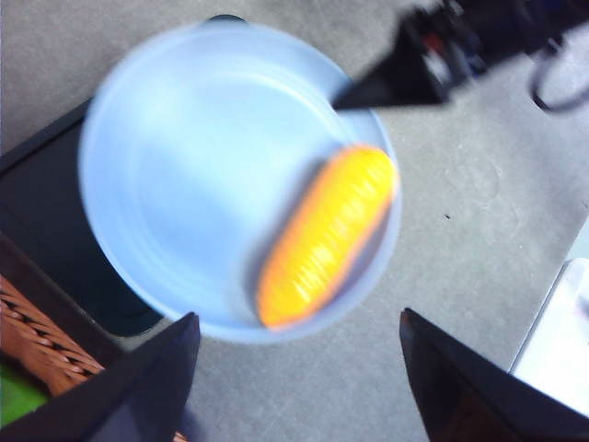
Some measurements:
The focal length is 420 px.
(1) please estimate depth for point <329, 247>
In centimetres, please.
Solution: It's roughly 27.1 centimetres from the lens.
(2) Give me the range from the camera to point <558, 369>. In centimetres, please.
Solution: About 39.8 centimetres from the camera.
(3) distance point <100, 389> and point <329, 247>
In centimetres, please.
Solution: 19.9 centimetres or so.
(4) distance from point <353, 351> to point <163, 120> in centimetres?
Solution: Somewhere around 23.1 centimetres.
